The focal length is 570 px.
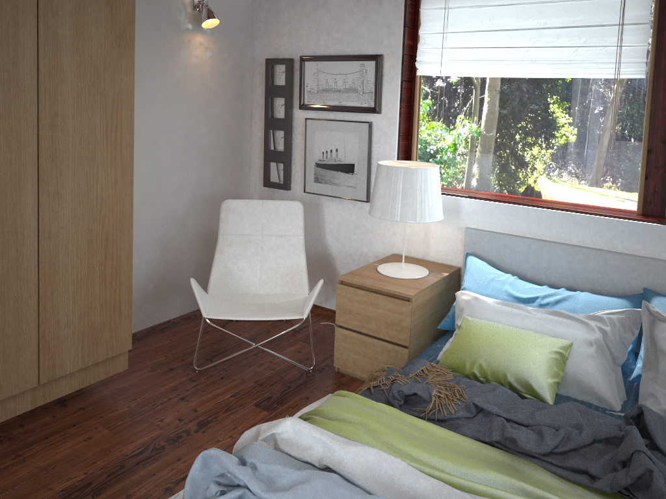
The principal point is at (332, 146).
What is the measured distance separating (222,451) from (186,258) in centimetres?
216

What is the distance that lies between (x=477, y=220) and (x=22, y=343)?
2.25 meters

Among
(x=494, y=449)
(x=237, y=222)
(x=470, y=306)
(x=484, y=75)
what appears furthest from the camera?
(x=237, y=222)

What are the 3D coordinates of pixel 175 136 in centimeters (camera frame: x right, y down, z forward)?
(-98, -6, 352)

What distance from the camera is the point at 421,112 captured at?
11.4ft

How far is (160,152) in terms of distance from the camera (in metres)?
3.44

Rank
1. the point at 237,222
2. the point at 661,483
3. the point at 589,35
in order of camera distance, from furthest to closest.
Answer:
1. the point at 237,222
2. the point at 589,35
3. the point at 661,483

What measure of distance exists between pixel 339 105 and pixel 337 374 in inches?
62.8

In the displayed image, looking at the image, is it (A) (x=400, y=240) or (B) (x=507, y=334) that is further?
(A) (x=400, y=240)

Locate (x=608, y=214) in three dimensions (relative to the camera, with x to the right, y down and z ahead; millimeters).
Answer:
(1356, 336, 2793)

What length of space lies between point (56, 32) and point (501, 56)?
2.21 meters

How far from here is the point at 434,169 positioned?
293 centimetres

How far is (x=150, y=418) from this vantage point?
250cm

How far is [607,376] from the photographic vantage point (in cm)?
222

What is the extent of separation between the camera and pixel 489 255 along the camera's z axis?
3.09 metres

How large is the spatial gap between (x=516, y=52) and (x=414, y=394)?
1.87 metres

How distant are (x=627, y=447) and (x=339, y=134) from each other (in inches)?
93.2

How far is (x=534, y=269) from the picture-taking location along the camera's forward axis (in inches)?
116

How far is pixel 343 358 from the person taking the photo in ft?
9.65

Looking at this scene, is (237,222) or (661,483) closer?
(661,483)

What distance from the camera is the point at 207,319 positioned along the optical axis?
2814 mm

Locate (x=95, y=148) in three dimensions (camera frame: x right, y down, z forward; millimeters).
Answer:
(-1015, 8, 2423)

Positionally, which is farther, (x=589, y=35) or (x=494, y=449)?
(x=589, y=35)
